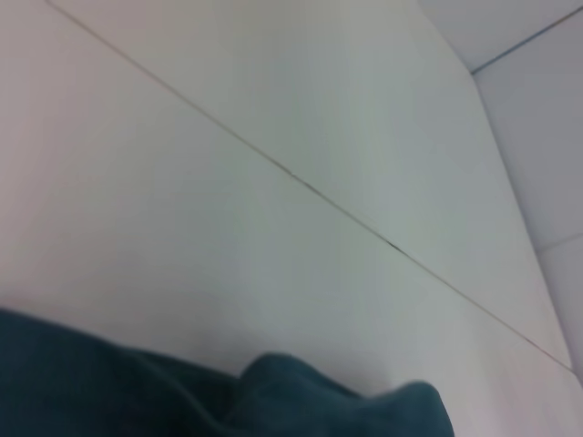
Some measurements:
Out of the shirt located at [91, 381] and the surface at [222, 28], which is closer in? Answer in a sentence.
The shirt located at [91, 381] is closer.
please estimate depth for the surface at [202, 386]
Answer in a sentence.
The depth is 220 mm.
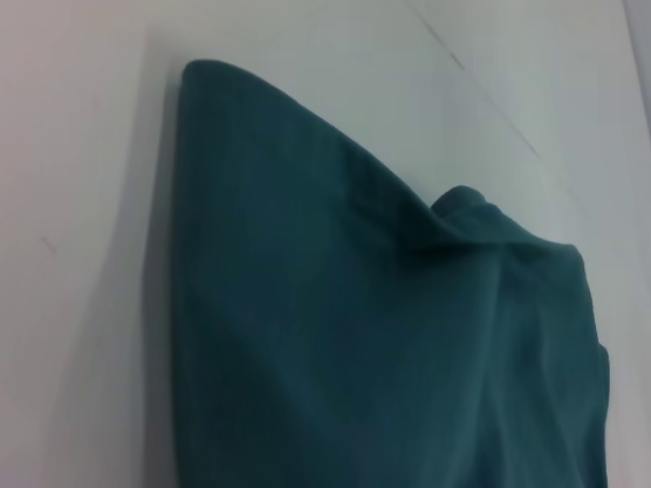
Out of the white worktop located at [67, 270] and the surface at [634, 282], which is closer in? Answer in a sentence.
The white worktop located at [67, 270] is closer.
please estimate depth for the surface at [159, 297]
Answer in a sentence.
The depth is 200 mm.
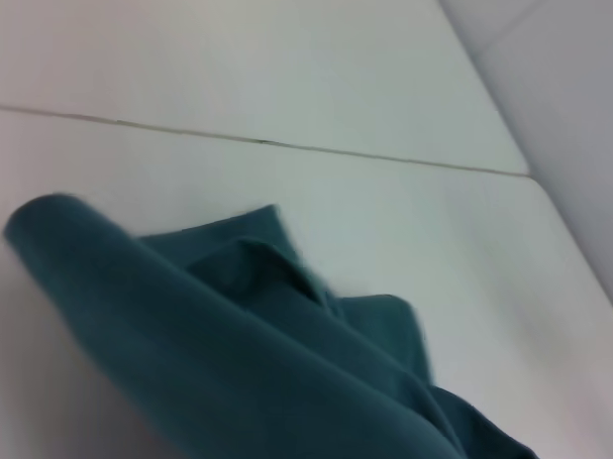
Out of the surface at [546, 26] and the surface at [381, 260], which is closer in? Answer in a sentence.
The surface at [381, 260] is closer.
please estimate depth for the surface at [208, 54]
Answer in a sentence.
The depth is 460 mm.
